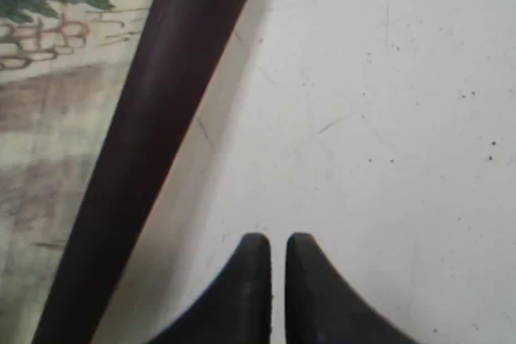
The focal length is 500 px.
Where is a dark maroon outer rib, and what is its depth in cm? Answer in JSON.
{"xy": [197, 4], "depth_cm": 14.8}
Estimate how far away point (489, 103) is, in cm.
13.3
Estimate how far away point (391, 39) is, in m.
0.141
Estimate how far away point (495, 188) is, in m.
0.134
